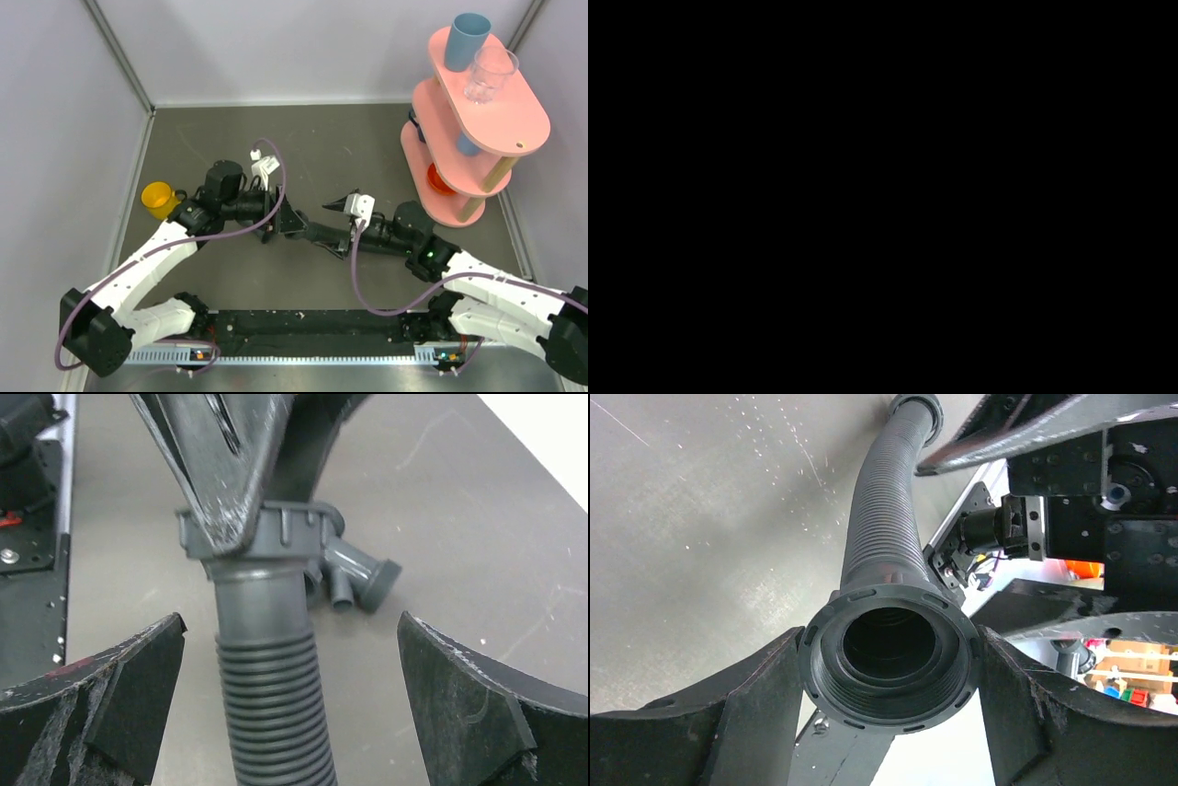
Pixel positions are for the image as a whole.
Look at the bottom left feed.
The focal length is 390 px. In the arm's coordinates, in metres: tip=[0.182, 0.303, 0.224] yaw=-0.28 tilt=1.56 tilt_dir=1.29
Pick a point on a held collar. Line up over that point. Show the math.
Held collar: pixel (272, 530)
Spot straight below the gripper: (291, 626)
Offset right in the picture ≈ -0.012 m
Offset up in the picture ≈ 0.025 m
Picture right, in the arm's axes = (cos(yaw), sin(yaw)) = (cos(-0.28), sin(-0.28)) = (0.961, -0.276)
Picture up, in the arm's axes = (-sin(yaw), cos(yaw)) = (0.276, 0.961)
Move = offset right × picture right + offset up × picture up = -0.012 × (0.961, -0.276) + 0.025 × (0.276, 0.961) = (-0.005, 0.027) m
Goal = tip + move = (0.182, 0.303) + (-0.005, 0.027) = (0.177, 0.330) m
Distance to move = √((-0.005)² + 0.027²) = 0.027 m
Lined up to begin with (within 0.02 m)? 0.027 ≥ 0.02, so no
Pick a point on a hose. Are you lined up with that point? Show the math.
Hose: pixel (277, 709)
Spot straight below the gripper: (291, 626)
Offset right in the picture ≈ -0.002 m
Offset up in the picture ≈ -0.026 m
Picture right, in the arm's axes = (cos(yaw), sin(yaw)) = (cos(-0.28), sin(-0.28)) = (0.961, -0.276)
Picture up, in the arm's axes = (-sin(yaw), cos(yaw)) = (0.276, 0.961)
Move = offset right × picture right + offset up × picture up = -0.002 × (0.961, -0.276) + (-0.026) × (0.276, 0.961) = (-0.009, -0.024) m
Goal = tip + move = (0.182, 0.303) + (-0.009, -0.024) = (0.173, 0.279) m
Distance to move = √((-0.009)² + (-0.024)²) = 0.026 m
Lined up (within 0.02 m)? 0.026 ≥ 0.02, so no
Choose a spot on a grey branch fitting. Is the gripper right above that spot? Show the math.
Grey branch fitting: pixel (357, 575)
Spot straight below the gripper: (291, 626)
Offset right in the picture ≈ 0.090 m
Offset up in the picture ≈ 0.163 m
Picture right, in the arm's axes = (cos(yaw), sin(yaw)) = (cos(-0.28), sin(-0.28)) = (0.961, -0.276)
Picture up, in the arm's axes = (-sin(yaw), cos(yaw)) = (0.276, 0.961)
Move = offset right × picture right + offset up × picture up = 0.090 × (0.961, -0.276) + 0.163 × (0.276, 0.961) = (0.131, 0.132) m
Goal = tip + move = (0.182, 0.303) + (0.131, 0.132) = (0.313, 0.435) m
Distance to move = √(0.131² + 0.132²) = 0.186 m
Lined up (within 0.02 m)? 0.186 ≥ 0.02, so no
